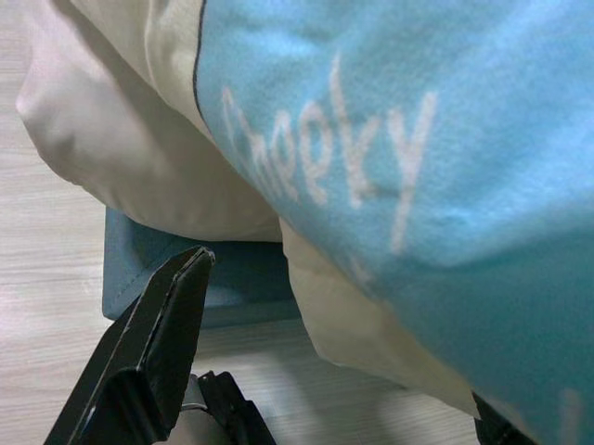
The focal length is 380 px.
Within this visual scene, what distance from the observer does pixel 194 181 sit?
19.7 cm

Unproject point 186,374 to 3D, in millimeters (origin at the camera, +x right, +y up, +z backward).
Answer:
(-26, -34, -84)

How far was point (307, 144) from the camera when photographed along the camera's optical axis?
0.231 ft

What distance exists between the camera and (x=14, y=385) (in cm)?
47.4

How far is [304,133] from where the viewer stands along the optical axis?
7.0 centimetres

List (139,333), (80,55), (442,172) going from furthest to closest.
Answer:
(80,55) → (139,333) → (442,172)

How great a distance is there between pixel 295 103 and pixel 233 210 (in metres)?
0.16

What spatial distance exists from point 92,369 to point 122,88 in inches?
5.40

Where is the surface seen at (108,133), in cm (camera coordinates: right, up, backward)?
(-9.1, 4.1, -17.5)

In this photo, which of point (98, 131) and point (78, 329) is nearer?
point (98, 131)

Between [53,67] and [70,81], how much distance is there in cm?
1.1

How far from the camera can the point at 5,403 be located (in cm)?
46.5

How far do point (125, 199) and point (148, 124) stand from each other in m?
0.07

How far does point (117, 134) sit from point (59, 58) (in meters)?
0.04

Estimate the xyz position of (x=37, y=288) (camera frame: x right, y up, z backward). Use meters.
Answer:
(-0.366, -0.093, -0.516)

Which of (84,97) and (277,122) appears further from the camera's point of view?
(84,97)

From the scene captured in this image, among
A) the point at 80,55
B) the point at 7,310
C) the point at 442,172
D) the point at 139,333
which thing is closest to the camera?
the point at 442,172

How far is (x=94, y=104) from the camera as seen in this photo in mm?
170

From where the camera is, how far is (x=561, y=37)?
45 millimetres

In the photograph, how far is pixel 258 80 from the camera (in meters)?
0.08

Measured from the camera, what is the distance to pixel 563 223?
1.74 inches

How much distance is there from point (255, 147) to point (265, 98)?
1.1 centimetres
